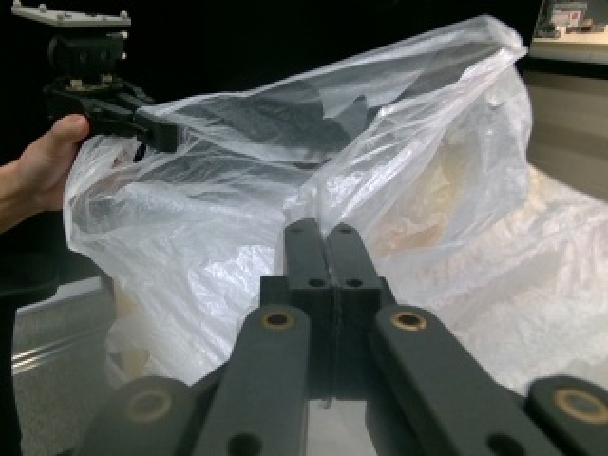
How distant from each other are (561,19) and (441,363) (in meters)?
2.153

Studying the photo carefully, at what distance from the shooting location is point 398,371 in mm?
63

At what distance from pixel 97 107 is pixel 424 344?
330mm

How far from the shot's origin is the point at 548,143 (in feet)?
5.253

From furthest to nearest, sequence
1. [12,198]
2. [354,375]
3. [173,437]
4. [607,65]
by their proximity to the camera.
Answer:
[607,65]
[12,198]
[354,375]
[173,437]

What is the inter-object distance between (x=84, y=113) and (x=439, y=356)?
335 millimetres

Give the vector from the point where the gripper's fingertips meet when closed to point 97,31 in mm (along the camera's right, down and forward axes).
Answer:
(-173, -170, 218)

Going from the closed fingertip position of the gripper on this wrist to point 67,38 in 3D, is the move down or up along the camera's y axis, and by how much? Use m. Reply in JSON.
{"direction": "up", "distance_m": 0.155}

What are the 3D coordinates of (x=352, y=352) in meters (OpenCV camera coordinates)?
(0.010, 0.025, 0.083)

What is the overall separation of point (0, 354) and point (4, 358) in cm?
1.0

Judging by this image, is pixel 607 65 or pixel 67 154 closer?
pixel 67 154

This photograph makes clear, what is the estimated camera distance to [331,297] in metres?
0.084

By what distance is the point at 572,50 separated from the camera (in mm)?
1396

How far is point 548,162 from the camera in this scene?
161.8cm

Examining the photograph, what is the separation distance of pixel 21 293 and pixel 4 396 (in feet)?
0.562

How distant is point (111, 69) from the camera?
0.339 m

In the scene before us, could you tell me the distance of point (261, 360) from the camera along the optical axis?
61 mm

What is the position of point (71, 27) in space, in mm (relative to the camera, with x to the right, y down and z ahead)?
(-184, -159, 315)

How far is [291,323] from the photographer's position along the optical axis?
0.232 ft

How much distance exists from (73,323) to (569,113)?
191.2 cm

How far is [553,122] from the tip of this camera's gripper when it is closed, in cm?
176.1

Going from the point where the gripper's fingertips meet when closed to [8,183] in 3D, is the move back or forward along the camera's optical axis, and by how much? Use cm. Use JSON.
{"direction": "forward", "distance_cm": 27.5}

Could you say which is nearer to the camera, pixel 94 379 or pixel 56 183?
pixel 56 183

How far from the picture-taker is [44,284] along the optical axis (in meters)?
0.417

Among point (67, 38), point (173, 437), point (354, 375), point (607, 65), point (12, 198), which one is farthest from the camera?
point (607, 65)

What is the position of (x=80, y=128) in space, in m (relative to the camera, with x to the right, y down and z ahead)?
(-0.178, -0.079, 0.318)

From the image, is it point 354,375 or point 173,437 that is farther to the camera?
point 354,375
